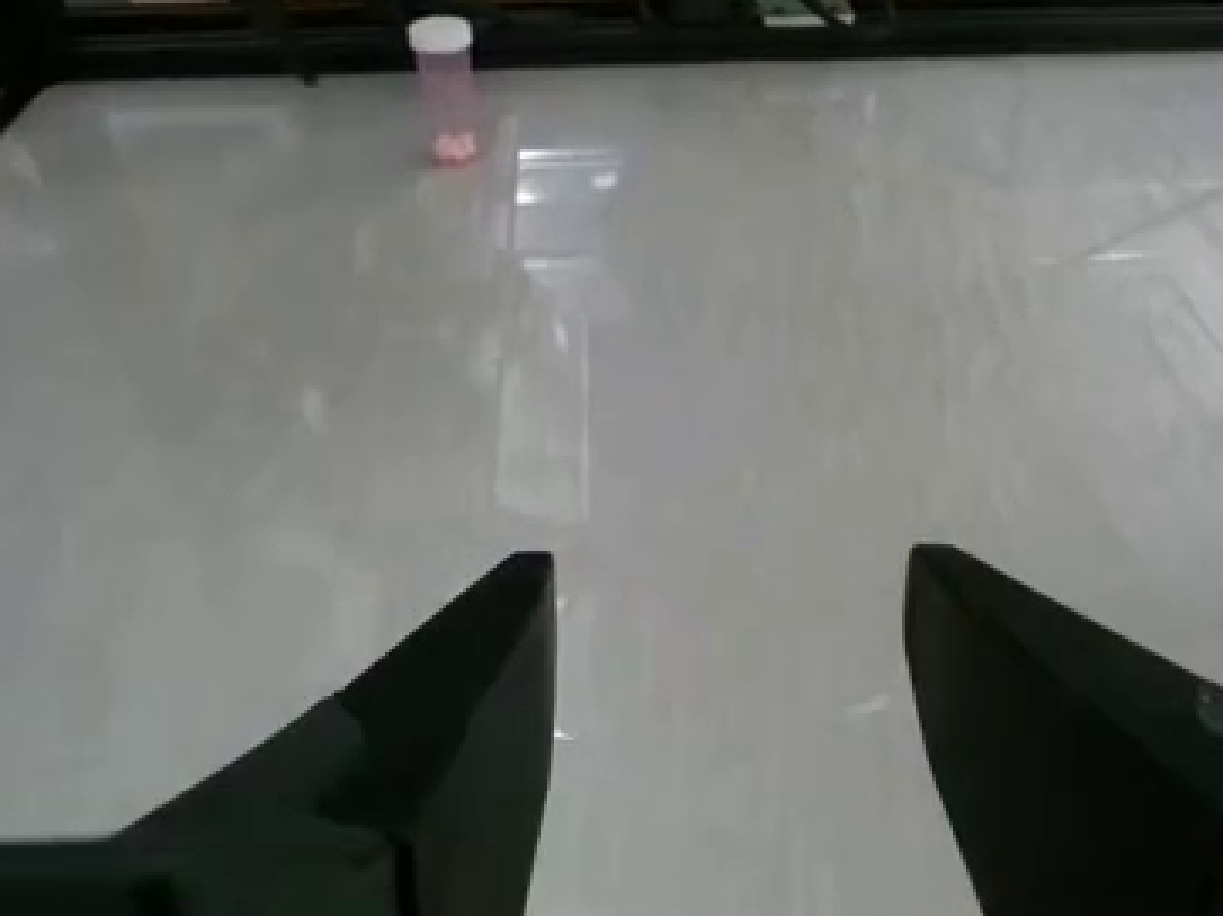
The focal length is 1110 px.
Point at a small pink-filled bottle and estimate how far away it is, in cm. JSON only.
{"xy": [440, 35], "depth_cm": 48.6}
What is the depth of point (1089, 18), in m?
0.60
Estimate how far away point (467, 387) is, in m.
0.38
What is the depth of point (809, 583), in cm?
31.0
